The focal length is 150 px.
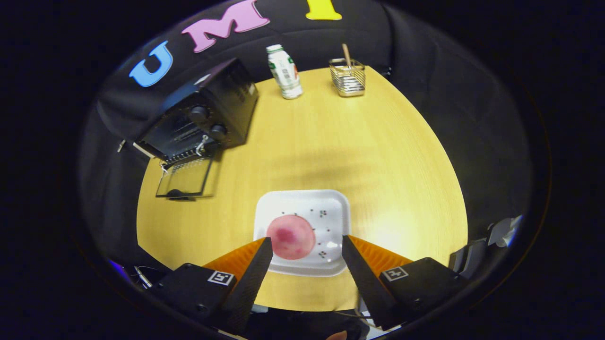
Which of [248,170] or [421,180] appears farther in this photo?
[248,170]

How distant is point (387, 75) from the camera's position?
2.028 feet

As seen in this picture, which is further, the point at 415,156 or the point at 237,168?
the point at 237,168

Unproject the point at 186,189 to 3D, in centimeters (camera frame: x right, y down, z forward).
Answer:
(-32.3, 4.1, 32.2)

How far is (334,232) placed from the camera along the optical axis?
0.710ft

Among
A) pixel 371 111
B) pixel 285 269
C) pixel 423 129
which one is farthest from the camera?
pixel 371 111

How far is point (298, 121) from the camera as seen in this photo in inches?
13.28

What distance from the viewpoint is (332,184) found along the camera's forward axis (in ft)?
0.827

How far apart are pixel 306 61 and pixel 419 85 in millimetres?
611

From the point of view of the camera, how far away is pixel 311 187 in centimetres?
25.9

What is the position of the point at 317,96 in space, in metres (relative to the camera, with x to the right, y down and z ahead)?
(0.029, -0.252, 0.371)

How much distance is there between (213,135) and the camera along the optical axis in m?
0.271

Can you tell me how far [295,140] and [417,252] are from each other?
0.330 m

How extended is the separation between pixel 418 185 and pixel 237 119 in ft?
1.271

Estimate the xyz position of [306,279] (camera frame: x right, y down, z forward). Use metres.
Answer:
(-0.001, 0.188, 0.194)

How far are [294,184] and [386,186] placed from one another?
156 mm

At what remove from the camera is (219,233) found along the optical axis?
0.860ft

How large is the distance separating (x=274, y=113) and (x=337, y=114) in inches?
6.56

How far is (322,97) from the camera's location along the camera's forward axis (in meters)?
0.364

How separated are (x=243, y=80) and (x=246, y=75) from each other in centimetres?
3.4

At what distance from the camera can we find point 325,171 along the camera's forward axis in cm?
26.5

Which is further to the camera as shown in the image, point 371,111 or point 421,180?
point 371,111

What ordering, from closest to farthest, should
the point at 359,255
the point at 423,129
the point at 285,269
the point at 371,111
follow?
the point at 359,255, the point at 285,269, the point at 423,129, the point at 371,111
